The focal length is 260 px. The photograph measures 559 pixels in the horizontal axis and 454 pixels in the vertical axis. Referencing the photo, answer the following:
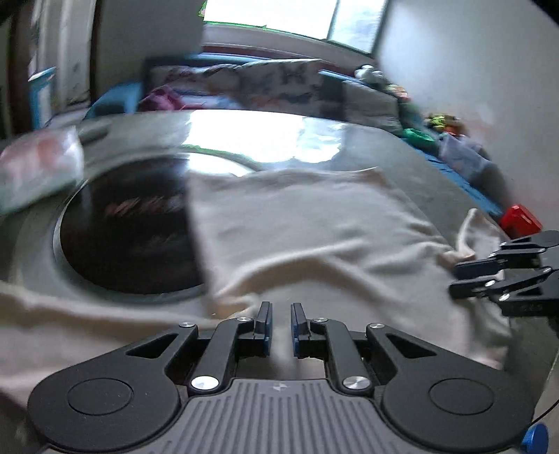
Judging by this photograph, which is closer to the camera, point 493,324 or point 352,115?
point 493,324

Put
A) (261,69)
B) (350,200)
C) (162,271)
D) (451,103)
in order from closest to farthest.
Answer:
(162,271)
(350,200)
(261,69)
(451,103)

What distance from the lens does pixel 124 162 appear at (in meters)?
0.28

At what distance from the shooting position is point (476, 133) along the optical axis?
159.2 cm

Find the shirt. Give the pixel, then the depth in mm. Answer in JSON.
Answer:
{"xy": [297, 238], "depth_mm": 235}

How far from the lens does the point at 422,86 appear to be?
1.97 m

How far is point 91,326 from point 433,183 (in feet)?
1.89

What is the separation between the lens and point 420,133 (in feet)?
6.25

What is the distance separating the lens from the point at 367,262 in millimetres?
226

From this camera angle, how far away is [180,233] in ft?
0.71

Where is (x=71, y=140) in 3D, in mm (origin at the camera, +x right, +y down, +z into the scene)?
(-228, -114, 194)

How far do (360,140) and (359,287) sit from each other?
43.2 centimetres

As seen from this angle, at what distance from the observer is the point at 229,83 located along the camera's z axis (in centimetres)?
145.5

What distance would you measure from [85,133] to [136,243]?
0.28 metres

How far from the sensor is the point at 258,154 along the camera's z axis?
0.36 meters

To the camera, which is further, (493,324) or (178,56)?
(178,56)

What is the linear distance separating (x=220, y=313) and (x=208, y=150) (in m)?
0.26

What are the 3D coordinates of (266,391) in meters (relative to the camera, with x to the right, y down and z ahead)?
(-0.004, 0.039, 0.061)
